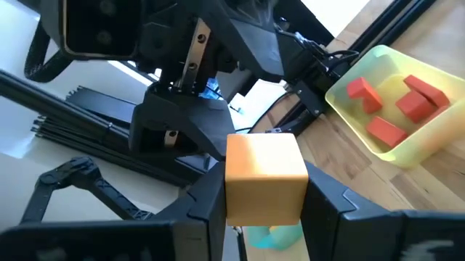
1. In terms of depth, which comes first from the camera: the small orange cube block seen at (265, 177) or the translucent yellow tray seen at (392, 109)?
the small orange cube block
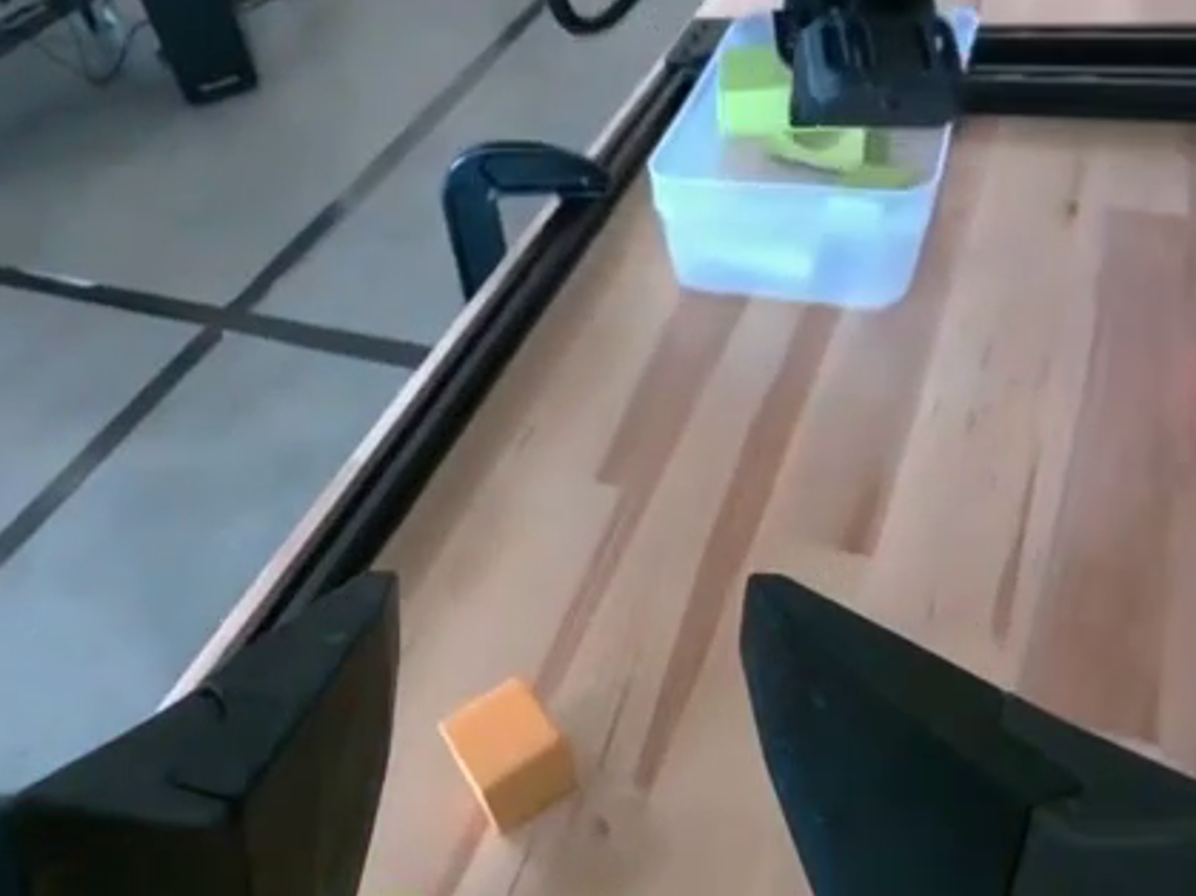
2. In terms of depth, which comes first from the camera: the black rail seen at (438, 392) or the small orange block seen at (509, 746)?
the small orange block
